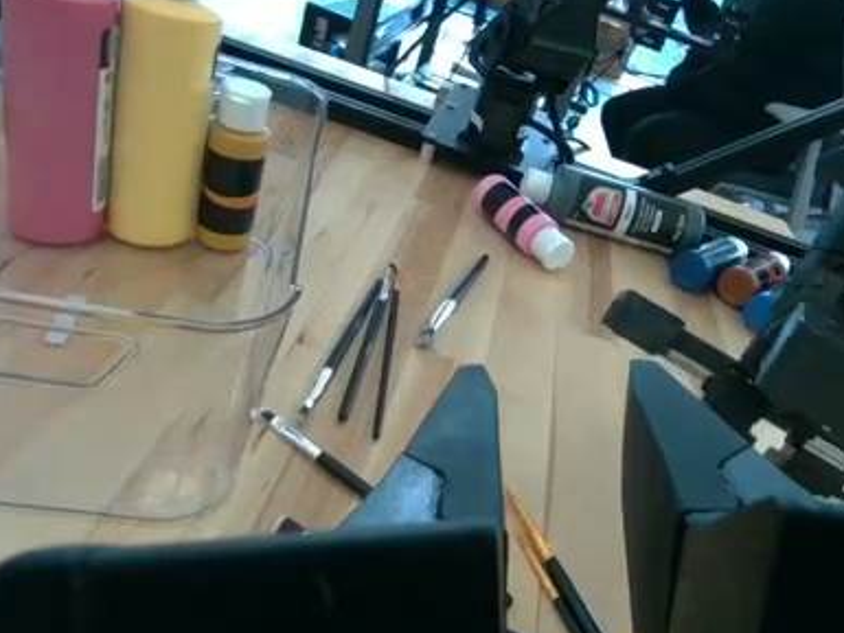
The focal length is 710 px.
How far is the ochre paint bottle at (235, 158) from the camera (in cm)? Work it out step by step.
True size ≈ 10.2 cm
Edges: (219, 248), (249, 80)
Size in pixels = √((249 − 219)² + (248 − 80)²) = 171 px
Depth = focal length × true size / size in pixels = 710 × 10.2 / 171 = 42.4 cm
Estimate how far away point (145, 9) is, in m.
0.345
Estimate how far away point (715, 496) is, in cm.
7.3
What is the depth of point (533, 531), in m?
0.325
